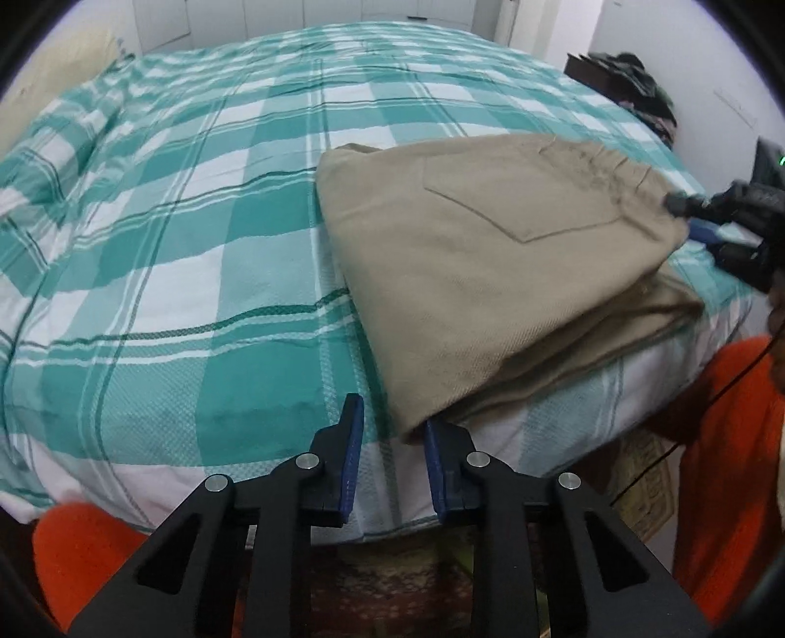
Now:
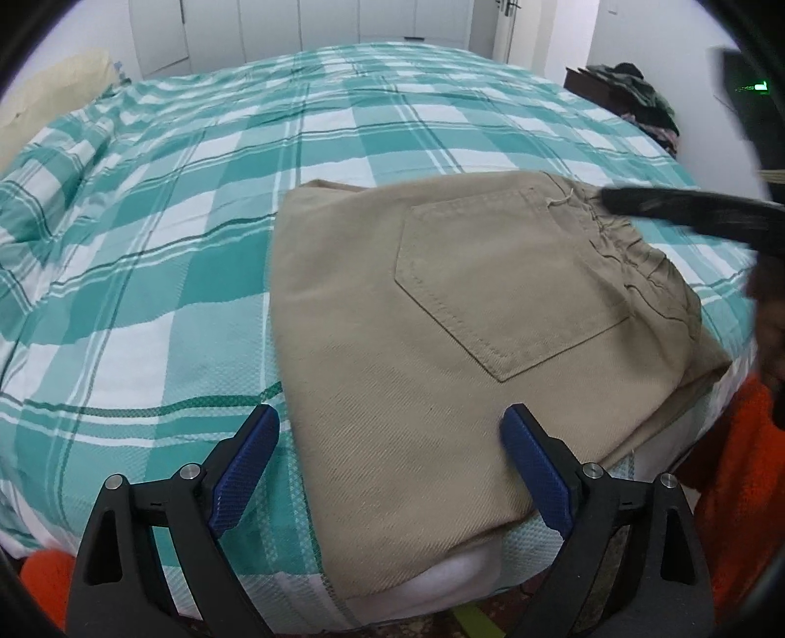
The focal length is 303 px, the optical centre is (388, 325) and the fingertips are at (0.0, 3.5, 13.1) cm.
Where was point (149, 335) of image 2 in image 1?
[197, 266]
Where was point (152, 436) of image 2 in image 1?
[208, 346]
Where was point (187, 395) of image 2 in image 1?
[245, 308]
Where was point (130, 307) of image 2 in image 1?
[172, 246]
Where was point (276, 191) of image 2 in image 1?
[309, 151]
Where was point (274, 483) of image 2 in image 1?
[339, 364]
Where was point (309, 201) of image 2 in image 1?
[347, 155]
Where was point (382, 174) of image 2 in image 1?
[404, 141]
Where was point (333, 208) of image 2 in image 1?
[370, 158]
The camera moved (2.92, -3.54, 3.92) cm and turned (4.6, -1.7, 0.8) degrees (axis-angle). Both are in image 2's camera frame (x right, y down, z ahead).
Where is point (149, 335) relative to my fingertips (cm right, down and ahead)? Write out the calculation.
Same point in image 1: (197, 266)
Lens distortion: too large to triangulate
Depth by eye: about 17.1 cm
Right of the camera: about -17.5 cm
Down from the camera: about 0.8 cm
From the fingertips = (right, down, depth) - fingertips = (-17.5, 0.8, 17.1) - (0.0, 3.5, 13.1) = (-17.5, -2.7, 4.0) cm
Between the fingers? no
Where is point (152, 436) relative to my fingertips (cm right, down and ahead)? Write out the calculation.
Same point in image 1: (208, 346)
Lens distortion: too large to triangulate
Depth by eye: about 12.5 cm
Right of the camera: about -13.4 cm
Down from the camera: about 6.3 cm
From the fingertips = (right, down, depth) - fingertips = (-13.4, 6.3, 12.5) - (0.0, 3.5, 13.1) = (-13.4, 2.8, -0.6) cm
Between the fingers? no
